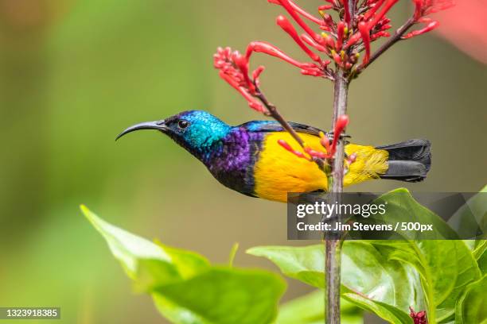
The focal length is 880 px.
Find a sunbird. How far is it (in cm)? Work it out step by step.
Pixel: (276, 165)
Edges: (118, 136), (426, 172)
Span in the image = sqrt((426 - 118)**2 + (172 - 136)**2) = 310 px
Real span ~ 10.6 cm
Depth = focal length * real span / span in the image = 880 * 10.6 / 310 = 30.1 cm
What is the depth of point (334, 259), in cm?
20.0
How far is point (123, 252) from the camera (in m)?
0.18
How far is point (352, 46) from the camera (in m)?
0.21
